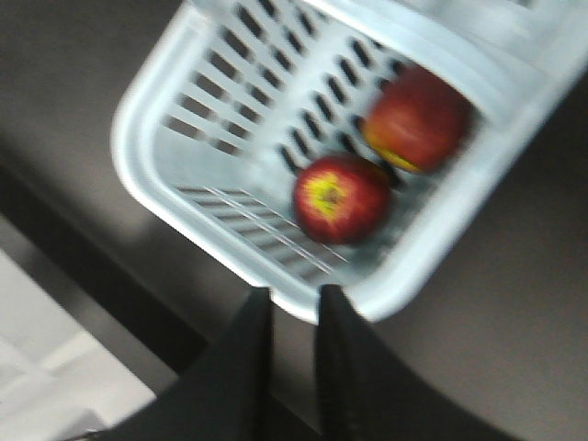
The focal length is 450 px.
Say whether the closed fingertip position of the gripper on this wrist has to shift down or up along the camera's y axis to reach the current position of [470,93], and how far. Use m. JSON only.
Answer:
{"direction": "up", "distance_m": 0.082}

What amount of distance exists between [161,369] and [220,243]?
14.8cm

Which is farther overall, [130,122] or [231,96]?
[231,96]

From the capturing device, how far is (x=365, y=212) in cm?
30.8

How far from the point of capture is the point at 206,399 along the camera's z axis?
2.74 inches

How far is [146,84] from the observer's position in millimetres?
278

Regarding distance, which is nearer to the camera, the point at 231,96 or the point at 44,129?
the point at 231,96

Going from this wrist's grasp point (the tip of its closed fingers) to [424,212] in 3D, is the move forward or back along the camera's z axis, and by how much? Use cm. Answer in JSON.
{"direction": "forward", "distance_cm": 12.5}

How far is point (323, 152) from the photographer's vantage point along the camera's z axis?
1.232 feet

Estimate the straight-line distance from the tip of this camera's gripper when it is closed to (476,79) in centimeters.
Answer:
14.8

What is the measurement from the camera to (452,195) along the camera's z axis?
9.13 inches

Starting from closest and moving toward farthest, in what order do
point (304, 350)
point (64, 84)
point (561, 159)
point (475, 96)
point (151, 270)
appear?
point (475, 96), point (561, 159), point (304, 350), point (151, 270), point (64, 84)

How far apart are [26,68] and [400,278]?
1.538ft

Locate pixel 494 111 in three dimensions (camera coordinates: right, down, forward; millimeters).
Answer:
(93, -45, 213)

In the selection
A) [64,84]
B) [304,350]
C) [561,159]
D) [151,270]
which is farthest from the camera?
[64,84]

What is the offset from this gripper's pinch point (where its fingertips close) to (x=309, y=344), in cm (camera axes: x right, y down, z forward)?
(1.4, 8.6, 27.3)

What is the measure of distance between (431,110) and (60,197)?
1.229 feet

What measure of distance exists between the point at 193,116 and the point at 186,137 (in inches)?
0.60

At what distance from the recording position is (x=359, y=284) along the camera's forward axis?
0.255 meters

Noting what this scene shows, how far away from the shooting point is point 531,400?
364mm

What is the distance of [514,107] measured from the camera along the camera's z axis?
21.9cm

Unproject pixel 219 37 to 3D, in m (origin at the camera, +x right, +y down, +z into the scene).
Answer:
(-0.045, -0.106, 0.282)

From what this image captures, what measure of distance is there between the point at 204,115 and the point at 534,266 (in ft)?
0.888

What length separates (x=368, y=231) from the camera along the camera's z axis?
0.317 meters

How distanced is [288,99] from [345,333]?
12.61 inches

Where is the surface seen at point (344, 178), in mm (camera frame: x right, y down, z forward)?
(36, -21, 312)

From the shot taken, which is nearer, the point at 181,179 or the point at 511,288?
the point at 181,179
